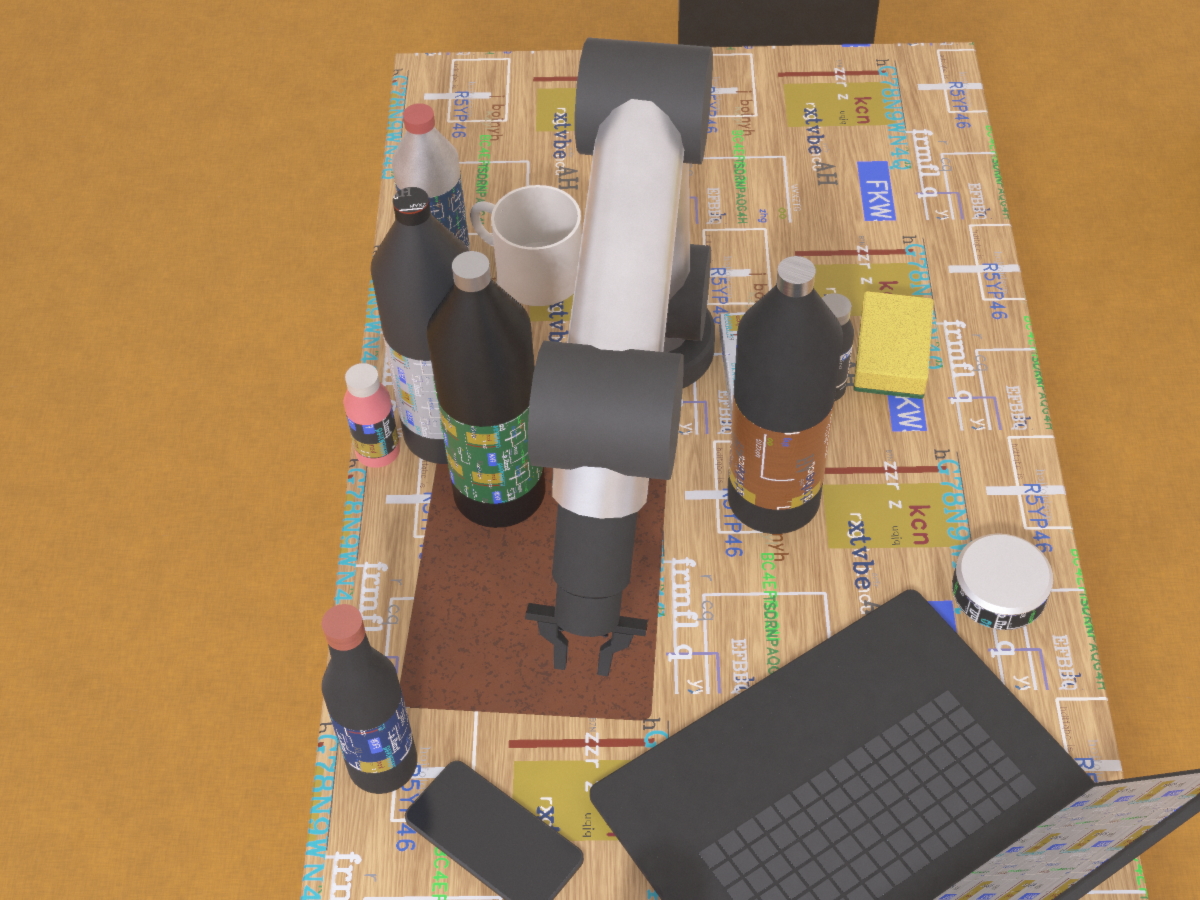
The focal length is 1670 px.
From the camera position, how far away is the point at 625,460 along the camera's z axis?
117.5 cm

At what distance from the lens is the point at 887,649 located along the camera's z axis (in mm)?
1460

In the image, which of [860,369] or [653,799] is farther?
[860,369]

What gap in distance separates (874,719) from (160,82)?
204.4cm

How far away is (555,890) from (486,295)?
1.582ft

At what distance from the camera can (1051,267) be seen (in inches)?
103.97

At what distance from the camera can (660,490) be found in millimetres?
1581

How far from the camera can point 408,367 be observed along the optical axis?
4.910ft

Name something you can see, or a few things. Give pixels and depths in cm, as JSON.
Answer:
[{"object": "bottle", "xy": [485, 396], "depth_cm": 140.3}, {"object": "sponge", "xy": [894, 345], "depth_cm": 163.9}]

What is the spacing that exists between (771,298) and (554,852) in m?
0.484

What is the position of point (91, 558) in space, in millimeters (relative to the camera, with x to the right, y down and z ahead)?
(-718, 153, 2356)

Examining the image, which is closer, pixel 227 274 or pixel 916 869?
pixel 916 869

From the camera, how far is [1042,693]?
1443 mm

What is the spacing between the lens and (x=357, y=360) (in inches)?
100.88

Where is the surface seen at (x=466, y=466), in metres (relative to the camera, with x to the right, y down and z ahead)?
(-0.119, 0.015, 1.492)

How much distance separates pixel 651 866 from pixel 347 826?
0.839 ft

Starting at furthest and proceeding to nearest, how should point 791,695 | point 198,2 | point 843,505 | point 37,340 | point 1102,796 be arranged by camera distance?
point 198,2
point 37,340
point 843,505
point 791,695
point 1102,796

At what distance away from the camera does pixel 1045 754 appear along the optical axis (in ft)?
4.579
